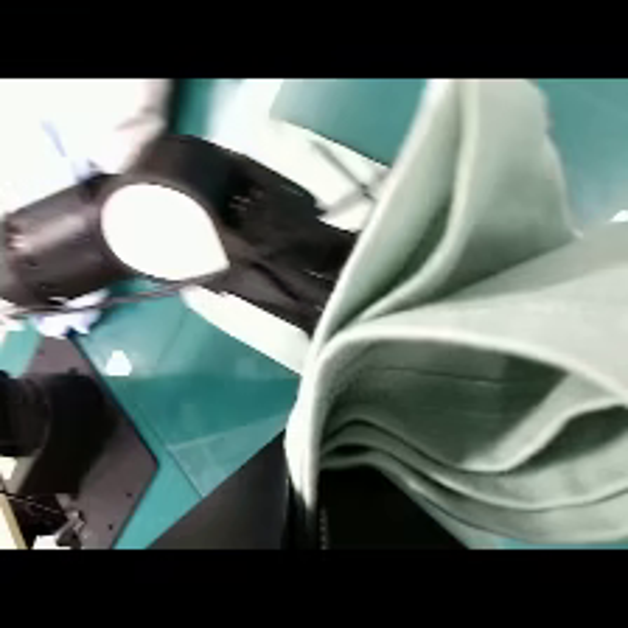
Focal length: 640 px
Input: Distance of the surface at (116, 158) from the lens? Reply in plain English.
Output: The surface at (116, 158) appears at a camera distance of 685 millimetres.
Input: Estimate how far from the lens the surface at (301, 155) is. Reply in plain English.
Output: The z-distance from the camera to the surface at (301, 155) is 552 millimetres.
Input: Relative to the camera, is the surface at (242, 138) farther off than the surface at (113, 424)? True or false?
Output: False
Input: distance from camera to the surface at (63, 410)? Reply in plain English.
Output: The camera sees the surface at (63, 410) at a depth of 718 millimetres.
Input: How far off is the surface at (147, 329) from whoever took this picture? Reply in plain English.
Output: The surface at (147, 329) is at a depth of 708 millimetres.
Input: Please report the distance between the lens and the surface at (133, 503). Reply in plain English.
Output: The z-distance from the camera to the surface at (133, 503) is 706 millimetres.
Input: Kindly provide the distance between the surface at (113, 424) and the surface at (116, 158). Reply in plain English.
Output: A straight line from the surface at (113, 424) to the surface at (116, 158) would be 295 millimetres long.
